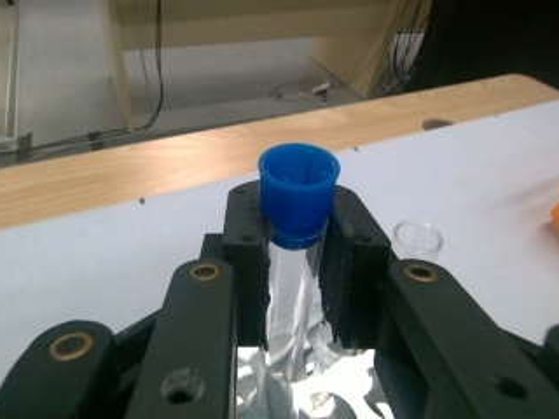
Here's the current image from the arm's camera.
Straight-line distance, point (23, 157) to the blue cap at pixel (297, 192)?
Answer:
1.58 meters
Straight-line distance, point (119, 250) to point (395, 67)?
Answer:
1.85 meters
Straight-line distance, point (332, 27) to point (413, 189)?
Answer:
1.52 meters
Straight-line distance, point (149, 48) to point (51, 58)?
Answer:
1.02 meters
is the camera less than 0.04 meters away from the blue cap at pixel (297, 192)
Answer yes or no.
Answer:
no
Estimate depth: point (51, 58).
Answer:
1.96 meters
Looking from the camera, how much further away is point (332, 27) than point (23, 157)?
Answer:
0.31 meters
